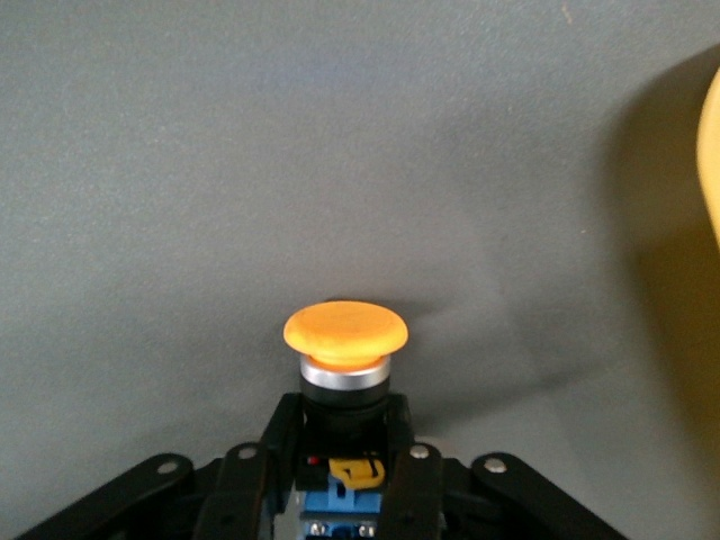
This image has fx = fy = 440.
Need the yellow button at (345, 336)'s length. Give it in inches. 1.5
